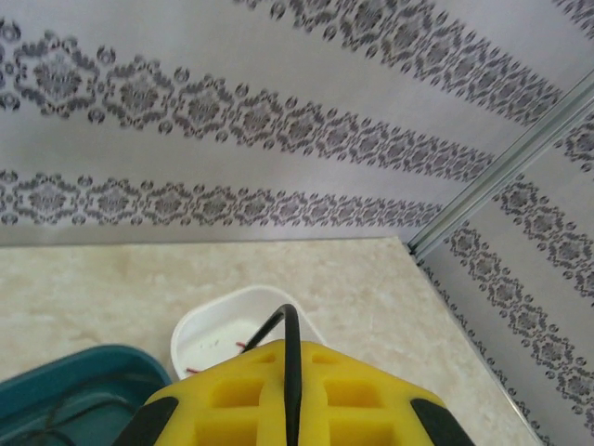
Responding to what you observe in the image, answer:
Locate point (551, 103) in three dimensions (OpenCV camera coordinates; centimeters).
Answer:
(42.8, -20.1, 59.2)

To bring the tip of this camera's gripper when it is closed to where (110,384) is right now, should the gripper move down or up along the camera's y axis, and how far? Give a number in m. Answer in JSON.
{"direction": "down", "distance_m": 0.106}

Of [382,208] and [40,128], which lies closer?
[40,128]

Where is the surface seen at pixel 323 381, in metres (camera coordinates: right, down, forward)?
(0.006, 0.030, 0.071)

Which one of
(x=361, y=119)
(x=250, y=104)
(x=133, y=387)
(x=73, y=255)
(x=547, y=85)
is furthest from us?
(x=547, y=85)

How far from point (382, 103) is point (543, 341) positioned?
52.1 cm

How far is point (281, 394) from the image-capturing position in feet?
0.217

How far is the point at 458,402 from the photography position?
0.541 metres

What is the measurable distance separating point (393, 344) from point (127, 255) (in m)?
0.400

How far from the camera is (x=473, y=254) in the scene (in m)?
0.734

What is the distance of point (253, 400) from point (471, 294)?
77.1 centimetres

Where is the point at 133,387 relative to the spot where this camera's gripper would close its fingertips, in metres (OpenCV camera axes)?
(-0.143, 0.111, 0.232)

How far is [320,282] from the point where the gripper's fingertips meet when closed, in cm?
48.1

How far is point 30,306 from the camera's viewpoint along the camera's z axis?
0.351 metres

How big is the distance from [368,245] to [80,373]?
0.522 meters

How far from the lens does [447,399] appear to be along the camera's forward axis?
0.533 metres

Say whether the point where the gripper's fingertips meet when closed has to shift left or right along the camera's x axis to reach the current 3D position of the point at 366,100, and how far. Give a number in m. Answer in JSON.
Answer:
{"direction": "right", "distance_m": 0.088}

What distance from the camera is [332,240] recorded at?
65.8 centimetres

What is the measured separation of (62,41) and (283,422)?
30.6 cm

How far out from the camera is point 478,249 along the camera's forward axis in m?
0.727

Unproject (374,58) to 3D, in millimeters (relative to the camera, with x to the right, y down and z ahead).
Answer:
(88, -177, 383)

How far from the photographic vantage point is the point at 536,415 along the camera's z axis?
64.2cm

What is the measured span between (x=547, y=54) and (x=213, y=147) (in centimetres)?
46.6

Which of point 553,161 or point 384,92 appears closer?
point 384,92

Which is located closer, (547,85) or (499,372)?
(547,85)

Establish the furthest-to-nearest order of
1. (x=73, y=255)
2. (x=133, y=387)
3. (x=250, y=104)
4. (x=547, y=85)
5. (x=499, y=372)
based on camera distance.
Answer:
1. (x=499, y=372)
2. (x=547, y=85)
3. (x=73, y=255)
4. (x=250, y=104)
5. (x=133, y=387)

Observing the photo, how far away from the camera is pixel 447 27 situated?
389mm
